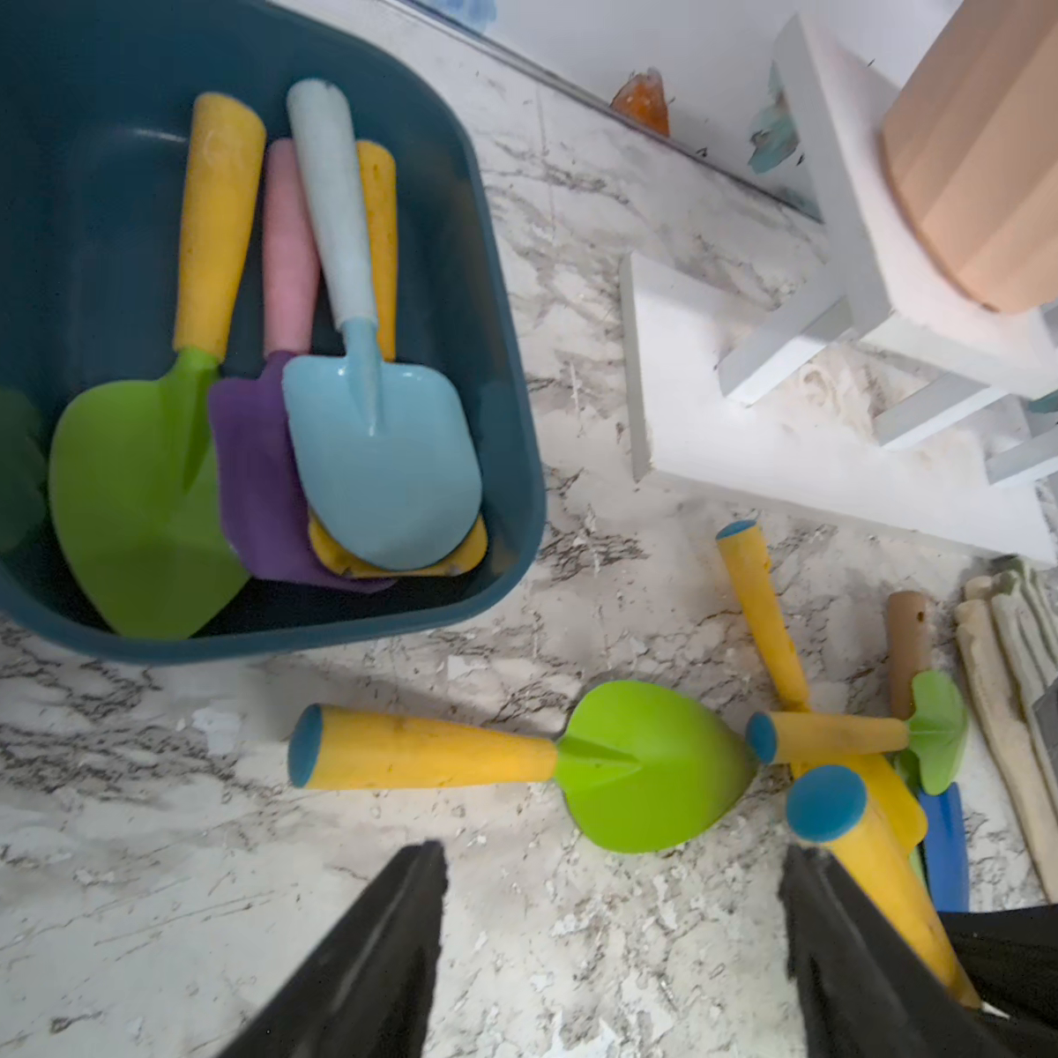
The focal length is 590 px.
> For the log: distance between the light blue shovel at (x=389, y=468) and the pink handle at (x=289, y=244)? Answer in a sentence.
In the real scene, the light blue shovel at (x=389, y=468) and the pink handle at (x=289, y=244) are separated by 10.3 cm, point to point.
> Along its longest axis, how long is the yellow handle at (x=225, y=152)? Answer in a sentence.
Lengthwise, the yellow handle at (x=225, y=152) comes in at around 9.8 cm.
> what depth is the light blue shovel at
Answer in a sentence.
The light blue shovel is at a depth of 24.2 cm.
